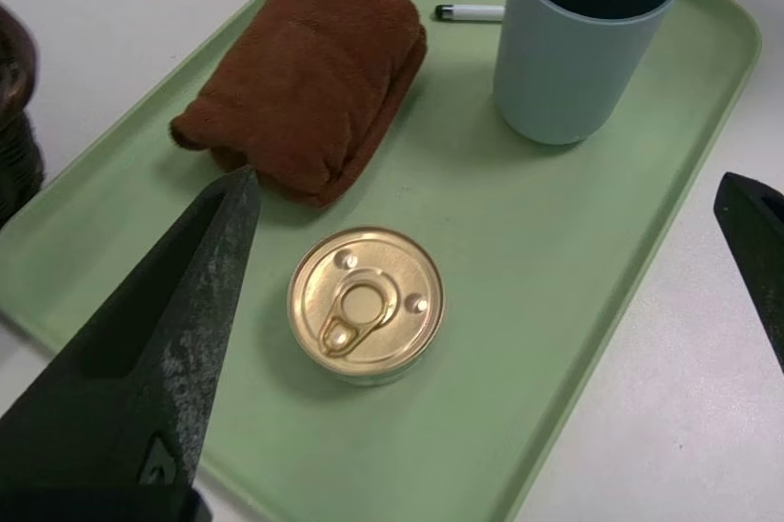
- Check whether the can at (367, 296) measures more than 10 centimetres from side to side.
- no
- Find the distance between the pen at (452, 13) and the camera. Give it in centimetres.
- I'd say 37 centimetres.
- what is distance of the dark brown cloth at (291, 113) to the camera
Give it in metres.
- Roughly 0.27 metres from the viewpoint.
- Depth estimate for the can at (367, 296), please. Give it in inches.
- Maybe 10 inches.
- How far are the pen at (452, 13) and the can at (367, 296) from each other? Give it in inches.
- About 8 inches apart.
